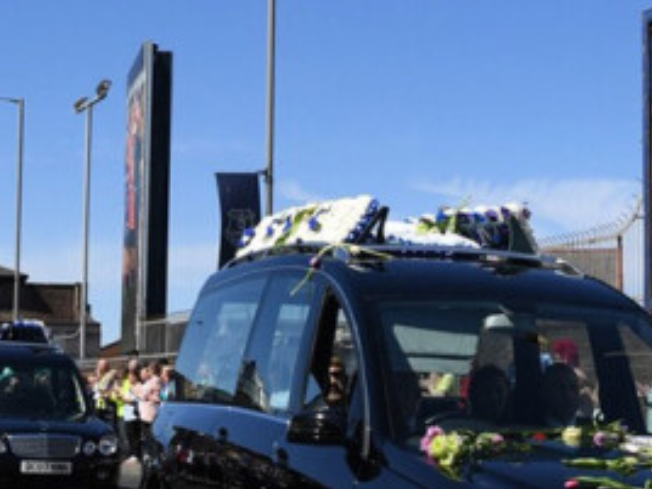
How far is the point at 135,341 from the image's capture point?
4615cm

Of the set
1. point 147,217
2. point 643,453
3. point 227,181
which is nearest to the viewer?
point 643,453

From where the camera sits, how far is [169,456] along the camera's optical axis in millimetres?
9656

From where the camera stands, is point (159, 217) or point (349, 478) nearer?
point (349, 478)

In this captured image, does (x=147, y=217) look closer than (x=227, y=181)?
No

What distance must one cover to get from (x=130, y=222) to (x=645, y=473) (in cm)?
4557

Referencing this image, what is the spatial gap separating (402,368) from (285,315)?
1271 millimetres

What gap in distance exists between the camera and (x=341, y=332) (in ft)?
24.5

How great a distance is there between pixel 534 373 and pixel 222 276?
298cm

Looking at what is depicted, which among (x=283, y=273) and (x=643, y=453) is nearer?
(x=643, y=453)

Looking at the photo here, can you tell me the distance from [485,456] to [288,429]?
1.29 meters

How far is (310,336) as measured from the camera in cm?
773

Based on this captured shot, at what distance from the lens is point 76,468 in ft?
63.4

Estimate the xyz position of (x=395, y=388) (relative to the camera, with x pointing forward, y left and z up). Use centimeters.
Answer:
(693, -28, -57)

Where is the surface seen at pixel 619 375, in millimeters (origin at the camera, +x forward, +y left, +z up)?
(7330, -1246, -558)

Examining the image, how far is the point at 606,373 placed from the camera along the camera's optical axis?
7357mm

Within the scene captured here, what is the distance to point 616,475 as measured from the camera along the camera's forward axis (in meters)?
6.03

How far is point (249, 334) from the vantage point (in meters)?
8.72

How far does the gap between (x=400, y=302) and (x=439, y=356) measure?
0.36m

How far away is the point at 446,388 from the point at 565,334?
29.0 inches

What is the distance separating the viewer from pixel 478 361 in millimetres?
7113

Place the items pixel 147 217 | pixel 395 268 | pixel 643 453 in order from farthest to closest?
pixel 147 217
pixel 395 268
pixel 643 453

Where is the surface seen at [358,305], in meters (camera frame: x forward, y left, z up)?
(7.37, -0.14, -0.26)
